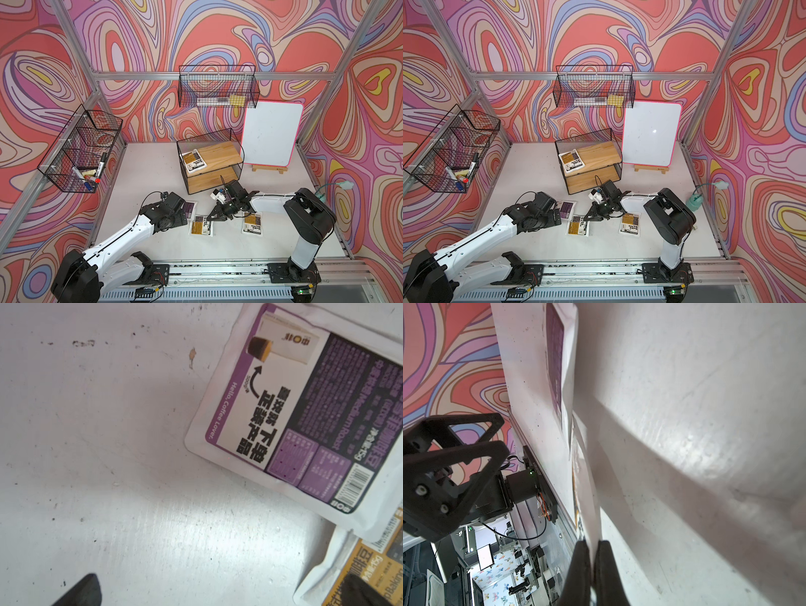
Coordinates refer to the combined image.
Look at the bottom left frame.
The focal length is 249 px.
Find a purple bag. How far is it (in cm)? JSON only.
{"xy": [316, 410], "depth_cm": 14.5}
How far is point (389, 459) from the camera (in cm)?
15.0
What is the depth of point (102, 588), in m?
0.155
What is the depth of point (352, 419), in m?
0.146
